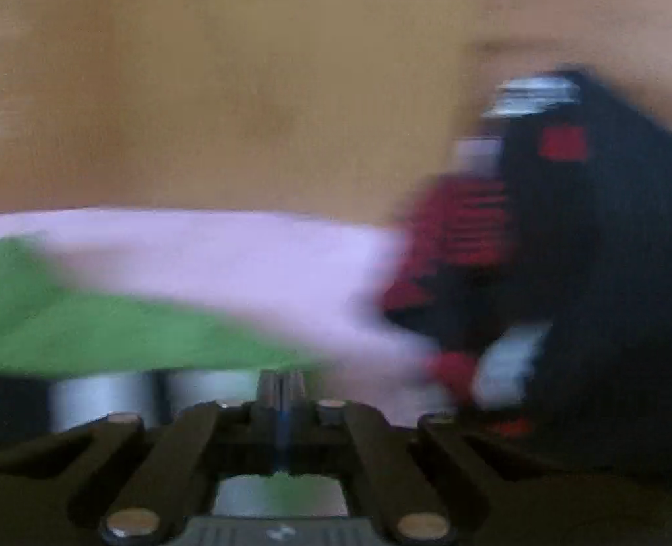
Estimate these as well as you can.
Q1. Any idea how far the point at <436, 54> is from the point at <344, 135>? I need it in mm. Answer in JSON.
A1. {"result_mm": 75}

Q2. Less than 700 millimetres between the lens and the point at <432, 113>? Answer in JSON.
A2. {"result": true}

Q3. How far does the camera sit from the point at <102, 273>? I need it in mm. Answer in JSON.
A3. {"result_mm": 289}

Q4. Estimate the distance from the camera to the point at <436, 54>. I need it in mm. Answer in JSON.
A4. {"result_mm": 272}

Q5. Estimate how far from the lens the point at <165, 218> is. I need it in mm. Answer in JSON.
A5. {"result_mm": 335}

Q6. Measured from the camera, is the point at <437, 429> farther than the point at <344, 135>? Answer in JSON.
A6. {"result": false}

